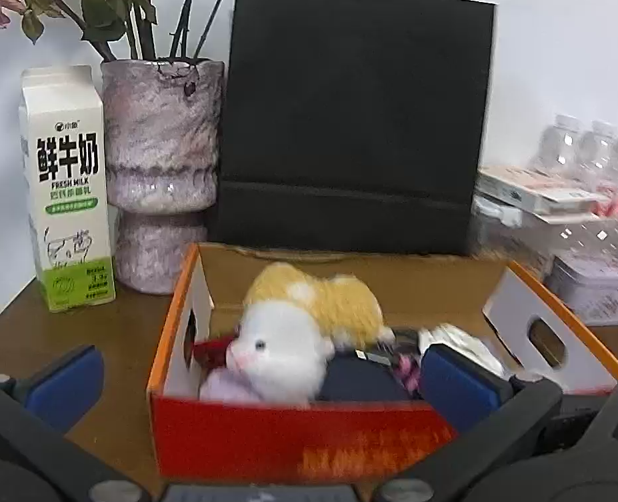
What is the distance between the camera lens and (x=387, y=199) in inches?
18.88

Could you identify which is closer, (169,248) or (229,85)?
(229,85)

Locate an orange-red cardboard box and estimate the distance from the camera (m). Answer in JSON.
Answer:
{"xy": [299, 432], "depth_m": 0.268}

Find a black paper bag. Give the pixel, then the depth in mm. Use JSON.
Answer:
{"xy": [351, 121], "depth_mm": 456}

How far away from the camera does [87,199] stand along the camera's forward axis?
0.43 m

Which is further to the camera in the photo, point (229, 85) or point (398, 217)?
point (398, 217)

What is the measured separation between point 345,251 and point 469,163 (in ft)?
0.49

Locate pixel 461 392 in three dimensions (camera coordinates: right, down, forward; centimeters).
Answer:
(3.9, 3.6, 11.9)

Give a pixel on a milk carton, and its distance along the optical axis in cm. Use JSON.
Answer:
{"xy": [68, 188], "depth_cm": 41.1}

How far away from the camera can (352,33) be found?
1.407 feet

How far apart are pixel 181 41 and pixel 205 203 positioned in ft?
0.52

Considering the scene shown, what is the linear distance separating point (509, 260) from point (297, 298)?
10.71 inches

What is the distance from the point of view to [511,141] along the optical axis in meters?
0.58

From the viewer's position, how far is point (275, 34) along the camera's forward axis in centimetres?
42.6

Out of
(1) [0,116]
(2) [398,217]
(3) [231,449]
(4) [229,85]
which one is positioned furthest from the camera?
(1) [0,116]

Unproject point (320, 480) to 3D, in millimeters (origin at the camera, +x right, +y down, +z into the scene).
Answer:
(9, 144, 289)

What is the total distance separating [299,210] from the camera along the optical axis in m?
0.48

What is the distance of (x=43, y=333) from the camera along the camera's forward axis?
40.6 cm

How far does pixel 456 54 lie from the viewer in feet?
1.40
